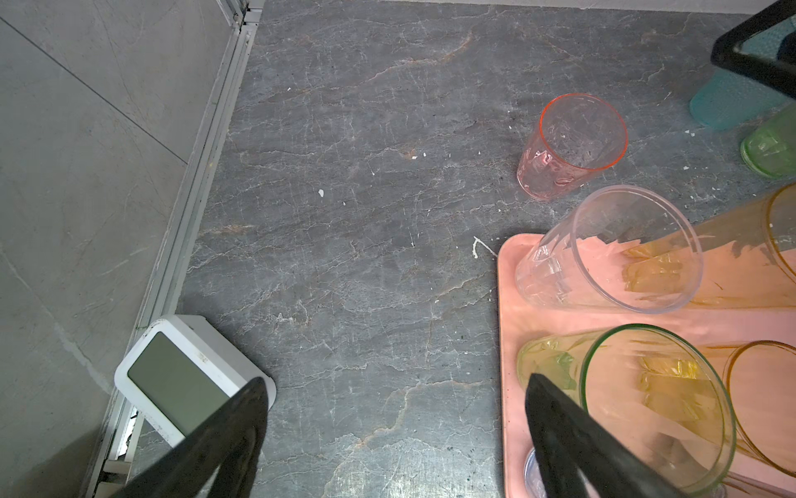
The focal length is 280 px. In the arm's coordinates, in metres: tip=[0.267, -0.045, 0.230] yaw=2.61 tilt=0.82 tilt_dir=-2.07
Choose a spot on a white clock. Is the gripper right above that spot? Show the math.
White clock: at (180, 379)
Where the gripper would land: (402, 361)
Error right in the image ≈ -0.205 m
Error up in the image ≈ -0.010 m
Image right, in the arm's axes = (cos(yaw), sin(yaw)) = (cos(2.61), sin(2.61)) = (-0.862, 0.507)
Image up, in the arm's axes = (-sin(yaw), cos(yaw)) = (-0.507, -0.862)
Move = error right × image right + error up × image up = -0.205 × (-0.862, 0.507) + (-0.010) × (-0.507, -0.862) = (0.182, -0.095) m
Target = tip + move = (0.267, -0.045) + (0.182, -0.095) = (0.449, -0.140) m
Distance to move = √(0.182² + (-0.095)²) = 0.205 m
Lined up (within 0.02 m)? 0.205 ≥ 0.02, so no
